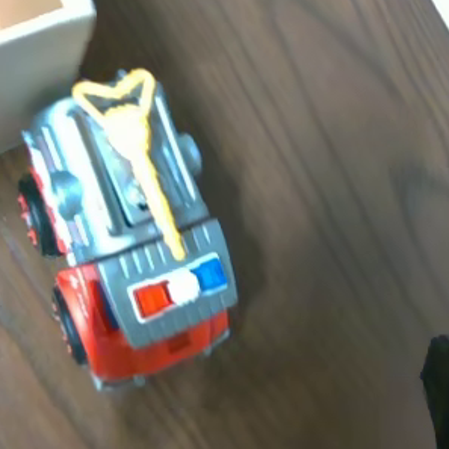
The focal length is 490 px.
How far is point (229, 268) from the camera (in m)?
0.154
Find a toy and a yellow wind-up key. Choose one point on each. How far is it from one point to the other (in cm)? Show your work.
Toy: at (114, 209), depth ~ 14.5 cm
Yellow wind-up key: at (124, 118), depth ~ 14.3 cm
Gap in the image plane ~ 2.7 cm
Depth gap = 14.5 - 14.3 = 0.2 cm
Distance = sqrt(gap in the image plane**2 + depth gap**2) = sqrt(2.7**2 + 0.2**2) = 2.7 cm
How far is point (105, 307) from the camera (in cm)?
14.4
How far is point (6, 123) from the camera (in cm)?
16.7
